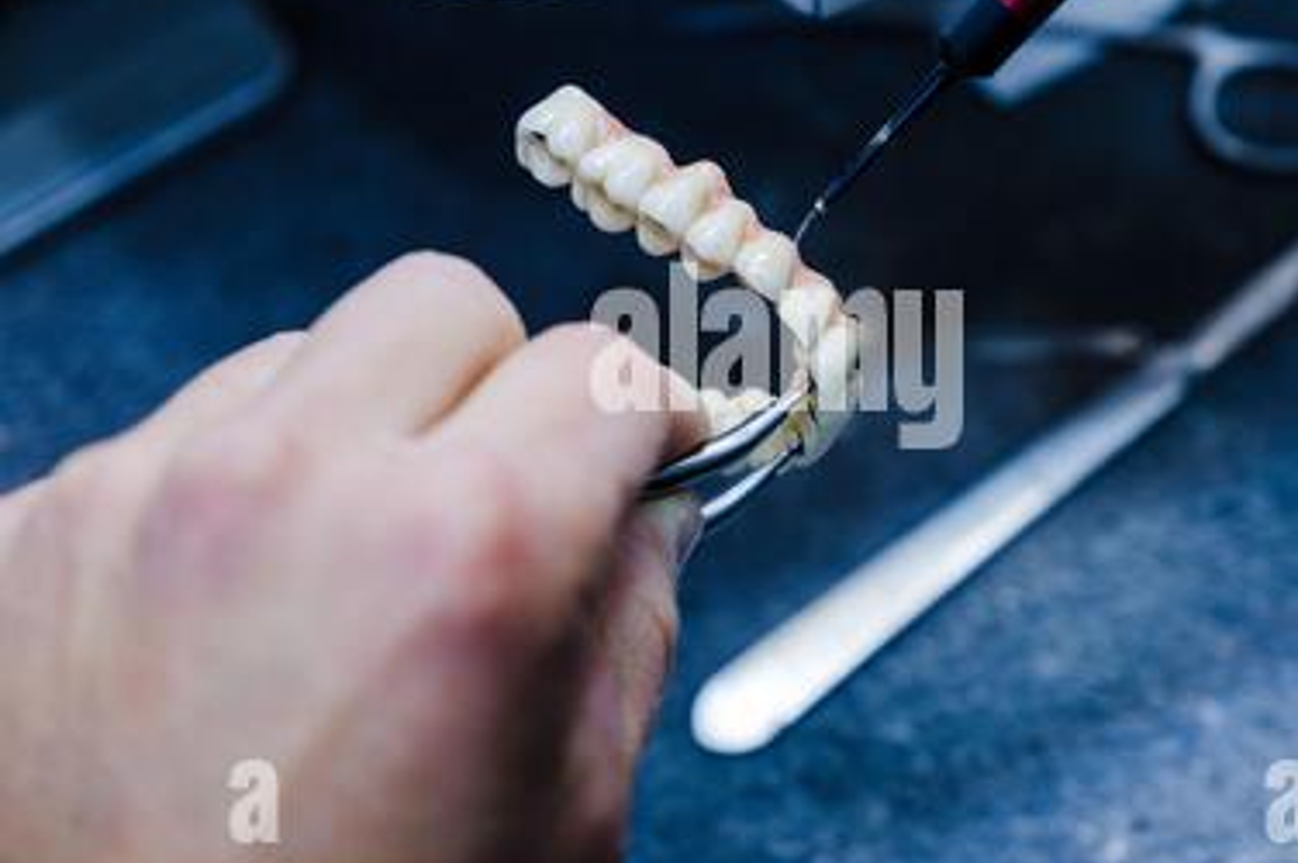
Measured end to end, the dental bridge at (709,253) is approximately 2 inches.
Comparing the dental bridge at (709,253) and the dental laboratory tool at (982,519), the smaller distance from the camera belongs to the dental bridge.
